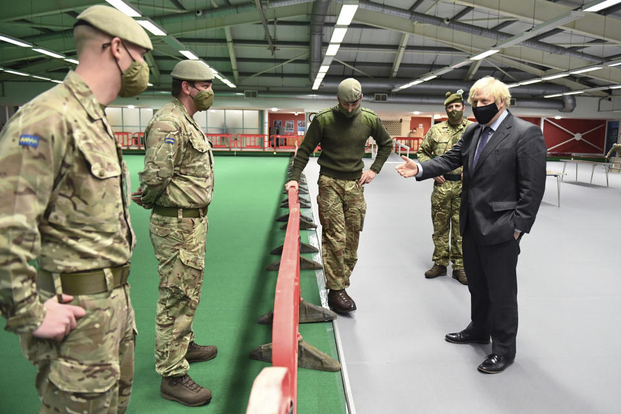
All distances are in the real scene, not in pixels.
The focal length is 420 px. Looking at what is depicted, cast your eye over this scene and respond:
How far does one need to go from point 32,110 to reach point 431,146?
13.6 ft

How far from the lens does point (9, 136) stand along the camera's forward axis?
1136mm

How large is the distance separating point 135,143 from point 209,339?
74.6 feet

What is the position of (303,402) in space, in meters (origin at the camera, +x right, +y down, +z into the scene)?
(-0.04, 1.13, 2.46)

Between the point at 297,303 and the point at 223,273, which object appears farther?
the point at 223,273

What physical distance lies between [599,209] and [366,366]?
7.84 meters

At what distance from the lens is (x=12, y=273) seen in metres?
1.10

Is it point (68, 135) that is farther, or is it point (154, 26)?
point (154, 26)

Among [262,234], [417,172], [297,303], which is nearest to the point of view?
[297,303]

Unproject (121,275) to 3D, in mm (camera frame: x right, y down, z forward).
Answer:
(-641, 233, 1437)

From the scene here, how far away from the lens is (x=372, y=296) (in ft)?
13.2

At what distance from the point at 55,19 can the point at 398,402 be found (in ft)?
59.4

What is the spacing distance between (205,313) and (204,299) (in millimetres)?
305

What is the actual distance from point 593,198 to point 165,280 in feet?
34.1

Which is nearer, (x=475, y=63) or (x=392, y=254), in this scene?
(x=392, y=254)

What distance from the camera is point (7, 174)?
3.67ft

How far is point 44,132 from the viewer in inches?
45.8

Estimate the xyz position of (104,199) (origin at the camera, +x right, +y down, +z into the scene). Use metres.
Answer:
(-0.65, -0.02, 1.35)

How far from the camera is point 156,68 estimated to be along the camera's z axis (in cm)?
2369

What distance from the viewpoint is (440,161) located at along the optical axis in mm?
3404

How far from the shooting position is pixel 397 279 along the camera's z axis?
4.46 m

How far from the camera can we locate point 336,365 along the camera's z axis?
9.19 feet

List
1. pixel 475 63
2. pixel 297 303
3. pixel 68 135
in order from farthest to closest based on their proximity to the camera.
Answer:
pixel 475 63
pixel 297 303
pixel 68 135
